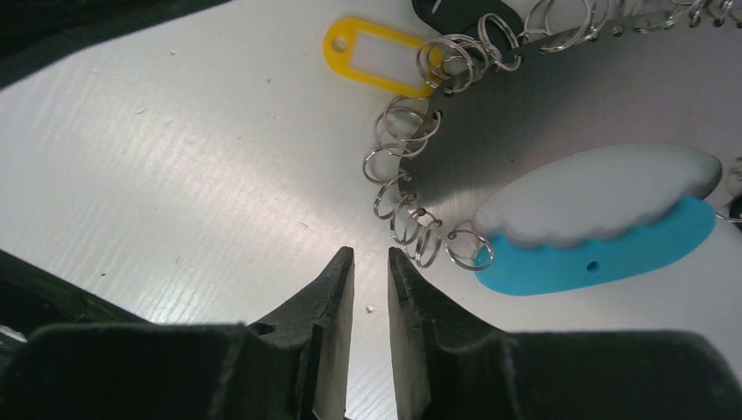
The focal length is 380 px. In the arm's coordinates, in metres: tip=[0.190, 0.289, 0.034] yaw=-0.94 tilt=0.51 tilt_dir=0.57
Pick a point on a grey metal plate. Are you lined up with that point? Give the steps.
Grey metal plate: pixel (634, 87)
Where the gripper would land: (367, 224)
Offset right in the image: about 0.111 m
Offset up in the image: about 0.061 m
Image right, in the arm's axes = (cos(yaw), sin(yaw)) = (cos(-0.94), sin(-0.94)) = (0.590, -0.808)
Image up, in the arm's axes = (-sin(yaw), cos(yaw)) = (0.808, 0.590)
Move = offset right * image right + offset up * image up = 0.111 * (0.590, -0.808) + 0.061 * (0.808, 0.590) = (0.115, -0.054) m
New position = tip + move = (0.190, 0.289) + (0.115, -0.054) = (0.305, 0.235) m
Length of the move = sqrt(0.115^2 + (-0.054)^2) = 0.127 m
Lined up (within 0.02 m)? 0.127 >= 0.02, so no
